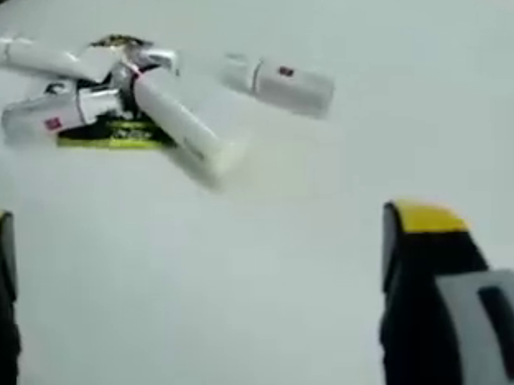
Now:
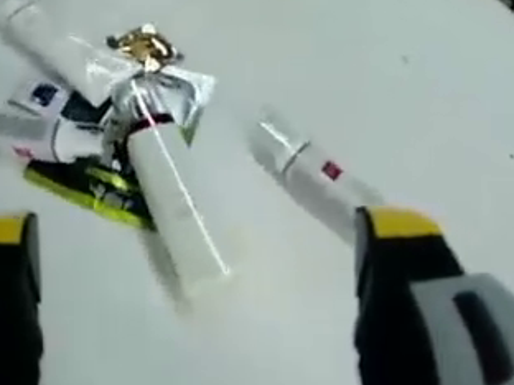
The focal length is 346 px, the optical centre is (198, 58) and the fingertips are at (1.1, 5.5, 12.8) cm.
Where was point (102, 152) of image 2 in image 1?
[117, 105]
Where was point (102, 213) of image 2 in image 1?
[126, 147]
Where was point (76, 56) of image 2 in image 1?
[71, 59]
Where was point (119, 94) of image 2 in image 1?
[116, 69]
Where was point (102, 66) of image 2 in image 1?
[95, 58]
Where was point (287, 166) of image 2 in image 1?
[254, 81]
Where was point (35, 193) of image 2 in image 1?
[67, 152]
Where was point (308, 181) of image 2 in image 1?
[272, 84]
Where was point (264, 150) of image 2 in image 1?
[233, 78]
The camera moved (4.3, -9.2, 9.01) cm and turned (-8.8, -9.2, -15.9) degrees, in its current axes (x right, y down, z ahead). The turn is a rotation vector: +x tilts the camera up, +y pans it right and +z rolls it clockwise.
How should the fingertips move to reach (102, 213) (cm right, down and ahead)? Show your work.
In image 1: (126, 147)
Lens distortion: too large to triangulate
Depth: about 22.6 cm
Right of the camera: about -6.9 cm
Down from the camera: about 11.2 cm
Offset = (right, down, depth) - fingertips = (-6.9, 11.2, 22.6) - (1.1, 5.5, 12.8) = (-8.0, 5.7, 9.8) cm
Between the fingers? no
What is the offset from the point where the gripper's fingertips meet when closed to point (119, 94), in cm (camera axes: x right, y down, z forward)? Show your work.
In image 1: (116, 69)
Lens distortion: small
Corrected for the turn = (116, 69) rotated by (8.8, 9.2, 15.9) degrees = (179, 2)
Disparity in y = 2 - 94 = -92 px
Pixels from centre = 2 - 58 = -56 px
Depth = (focal length * move down - pixels from centre * move ahead) / disparity = (346 * (-9.2) - (-56) * 9.01) / (-92) = (-3183.2 - (-504.56)) / (-92) = -2678.64 / (-92) = 29.1 cm
Right of the camera: about -6.8 cm
Down from the camera: about 3.1 cm
Offset = (right, down, depth) - fingertips = (-6.8, 3.1, 29.1) - (1.1, 5.5, 12.8) = (-7.9, -2.4, 16.3) cm
Between the fingers? no
